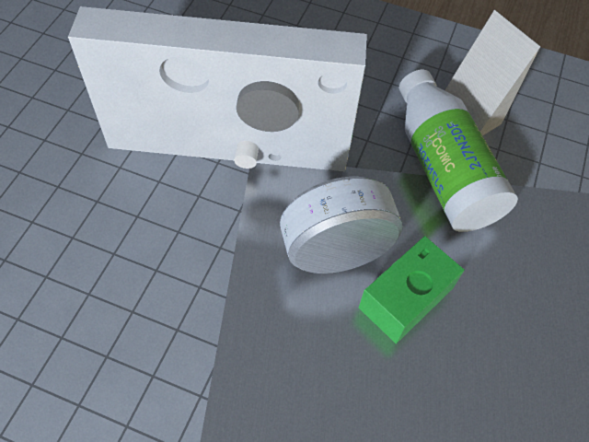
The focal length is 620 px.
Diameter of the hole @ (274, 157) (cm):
1.1
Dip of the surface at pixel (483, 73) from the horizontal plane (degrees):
69
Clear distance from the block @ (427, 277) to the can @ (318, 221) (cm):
1.0
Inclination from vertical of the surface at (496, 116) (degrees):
1
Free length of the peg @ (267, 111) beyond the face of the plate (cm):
0.9
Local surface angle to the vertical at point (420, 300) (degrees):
90
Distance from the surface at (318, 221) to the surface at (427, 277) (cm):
9.7
